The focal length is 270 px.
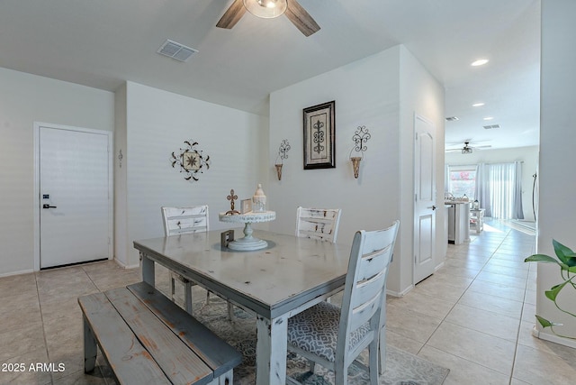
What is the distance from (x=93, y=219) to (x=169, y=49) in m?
2.72

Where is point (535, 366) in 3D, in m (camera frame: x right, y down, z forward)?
(1.53, 1.08, 1.67)

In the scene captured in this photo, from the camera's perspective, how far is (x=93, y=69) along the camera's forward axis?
329cm

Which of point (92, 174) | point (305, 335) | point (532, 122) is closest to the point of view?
point (305, 335)

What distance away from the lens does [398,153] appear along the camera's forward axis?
2730mm

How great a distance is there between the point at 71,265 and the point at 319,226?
3726mm

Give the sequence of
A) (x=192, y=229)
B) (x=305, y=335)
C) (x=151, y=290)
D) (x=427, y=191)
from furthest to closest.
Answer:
(x=427, y=191) > (x=192, y=229) > (x=151, y=290) > (x=305, y=335)

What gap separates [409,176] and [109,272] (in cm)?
387

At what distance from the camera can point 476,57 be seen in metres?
3.07

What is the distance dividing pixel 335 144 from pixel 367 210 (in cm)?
88

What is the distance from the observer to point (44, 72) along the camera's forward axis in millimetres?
3402

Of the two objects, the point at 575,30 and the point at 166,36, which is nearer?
the point at 575,30

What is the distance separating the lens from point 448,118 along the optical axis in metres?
5.86

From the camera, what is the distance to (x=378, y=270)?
1246 millimetres

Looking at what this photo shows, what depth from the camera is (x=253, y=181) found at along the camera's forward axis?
5.32m

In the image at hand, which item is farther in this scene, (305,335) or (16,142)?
(16,142)

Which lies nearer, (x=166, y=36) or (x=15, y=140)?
(x=166, y=36)

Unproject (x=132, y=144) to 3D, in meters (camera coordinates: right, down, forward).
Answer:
(-2.14, -0.66, 3.70)

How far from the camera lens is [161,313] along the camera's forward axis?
4.56 ft

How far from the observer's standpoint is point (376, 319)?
141 cm

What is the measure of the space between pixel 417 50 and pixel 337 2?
1247mm

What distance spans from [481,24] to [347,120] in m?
1.43

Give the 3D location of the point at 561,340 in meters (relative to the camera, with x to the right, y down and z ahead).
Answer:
(1.93, 1.04, 1.90)
